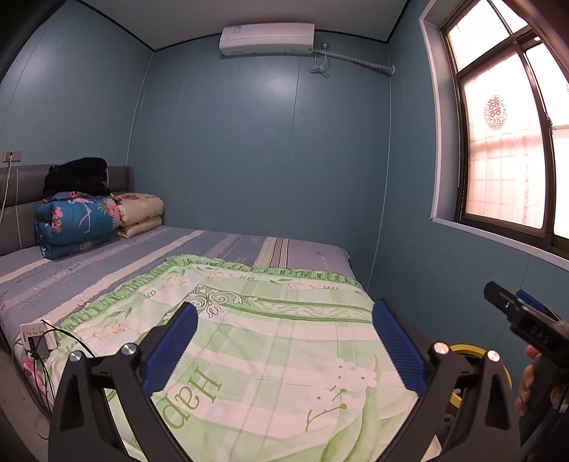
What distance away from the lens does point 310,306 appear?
72.7 centimetres

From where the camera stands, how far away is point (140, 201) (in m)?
1.578

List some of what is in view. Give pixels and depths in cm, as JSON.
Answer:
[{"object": "bed", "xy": [221, 245], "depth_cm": 155.0}]

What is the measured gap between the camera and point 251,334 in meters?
0.568

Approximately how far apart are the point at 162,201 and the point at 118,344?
183.8 cm

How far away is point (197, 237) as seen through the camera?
65.98 inches

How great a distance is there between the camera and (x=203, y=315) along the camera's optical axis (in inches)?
24.71

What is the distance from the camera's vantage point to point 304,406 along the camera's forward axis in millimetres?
335

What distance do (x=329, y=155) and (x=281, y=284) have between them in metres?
1.286

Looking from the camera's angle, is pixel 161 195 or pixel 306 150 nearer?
pixel 306 150

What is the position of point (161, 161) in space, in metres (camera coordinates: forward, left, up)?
(1.872, 1.251, 0.816)

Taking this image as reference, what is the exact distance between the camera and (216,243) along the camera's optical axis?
5.118ft

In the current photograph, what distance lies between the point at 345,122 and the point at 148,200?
1.873 m

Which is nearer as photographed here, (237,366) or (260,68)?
(237,366)

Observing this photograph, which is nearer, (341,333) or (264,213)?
(341,333)

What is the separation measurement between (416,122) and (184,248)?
5.842ft

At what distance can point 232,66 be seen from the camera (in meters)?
1.601

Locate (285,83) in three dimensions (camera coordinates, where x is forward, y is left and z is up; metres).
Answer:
(1.606, -0.010, 1.434)
